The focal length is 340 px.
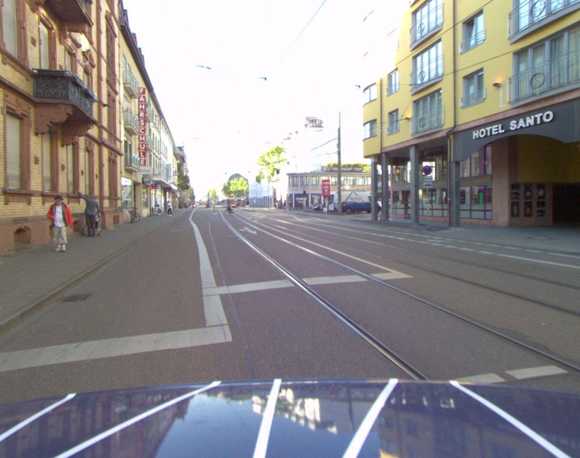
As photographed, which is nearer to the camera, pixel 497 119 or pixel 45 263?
pixel 45 263

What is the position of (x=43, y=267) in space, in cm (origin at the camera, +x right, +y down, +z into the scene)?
(-610, 94, 833)

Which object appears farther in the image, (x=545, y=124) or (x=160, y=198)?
(x=160, y=198)

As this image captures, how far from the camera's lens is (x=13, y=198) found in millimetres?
9096

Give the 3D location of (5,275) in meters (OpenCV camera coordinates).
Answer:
(-6.19, 1.00, 7.32)

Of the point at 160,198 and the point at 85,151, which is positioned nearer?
the point at 85,151

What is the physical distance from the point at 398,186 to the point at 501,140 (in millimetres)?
10006

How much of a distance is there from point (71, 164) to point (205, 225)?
1173 cm

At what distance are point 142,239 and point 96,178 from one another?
4482 millimetres

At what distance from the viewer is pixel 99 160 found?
17.1 metres

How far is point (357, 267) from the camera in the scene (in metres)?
8.49

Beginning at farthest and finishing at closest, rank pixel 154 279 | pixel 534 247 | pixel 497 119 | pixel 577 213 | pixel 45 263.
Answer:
pixel 577 213 → pixel 497 119 → pixel 534 247 → pixel 45 263 → pixel 154 279

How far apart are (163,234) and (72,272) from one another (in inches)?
408

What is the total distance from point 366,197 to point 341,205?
3465 millimetres

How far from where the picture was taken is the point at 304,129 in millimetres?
66349

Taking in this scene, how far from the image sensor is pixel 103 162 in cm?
1756

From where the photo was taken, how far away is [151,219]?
29581 millimetres

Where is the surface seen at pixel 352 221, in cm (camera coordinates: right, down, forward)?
(494, -65, 2790)

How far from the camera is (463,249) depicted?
38.5 feet

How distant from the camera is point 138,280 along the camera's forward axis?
7723mm

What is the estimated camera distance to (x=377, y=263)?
9.10 m

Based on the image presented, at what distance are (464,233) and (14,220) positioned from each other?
17.5 meters

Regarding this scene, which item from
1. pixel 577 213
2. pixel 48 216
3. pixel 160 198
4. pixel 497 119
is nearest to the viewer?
pixel 48 216
